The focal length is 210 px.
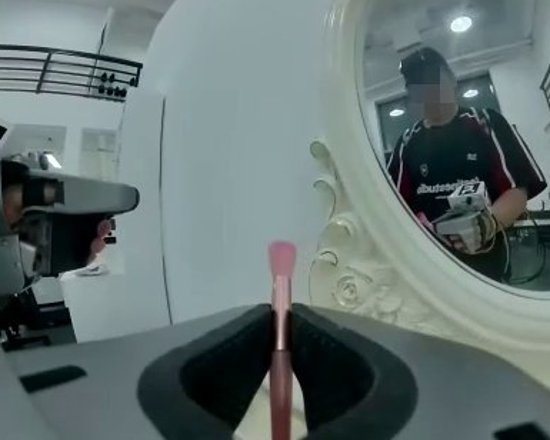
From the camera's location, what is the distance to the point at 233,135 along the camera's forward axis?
22.34 inches

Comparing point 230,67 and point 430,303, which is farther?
point 230,67

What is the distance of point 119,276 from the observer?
42.22 inches

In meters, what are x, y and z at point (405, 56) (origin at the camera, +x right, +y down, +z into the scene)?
(0.196, -0.244, 0.240)

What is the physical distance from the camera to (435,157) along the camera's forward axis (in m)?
0.231

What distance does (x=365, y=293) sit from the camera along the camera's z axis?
0.272 m

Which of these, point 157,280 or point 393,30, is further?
point 157,280

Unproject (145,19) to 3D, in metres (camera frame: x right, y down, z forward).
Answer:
(-2.765, -4.085, 2.997)

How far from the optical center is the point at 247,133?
51.5 centimetres

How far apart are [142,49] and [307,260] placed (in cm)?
514.9

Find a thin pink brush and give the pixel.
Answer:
(282, 383)

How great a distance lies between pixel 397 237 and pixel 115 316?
1423mm

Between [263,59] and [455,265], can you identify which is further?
[263,59]

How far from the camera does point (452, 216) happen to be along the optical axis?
0.719 ft

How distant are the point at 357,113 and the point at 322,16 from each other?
9.04 inches

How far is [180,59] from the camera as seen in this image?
3.212ft

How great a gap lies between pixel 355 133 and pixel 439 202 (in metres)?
0.145

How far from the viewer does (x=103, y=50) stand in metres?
2.695
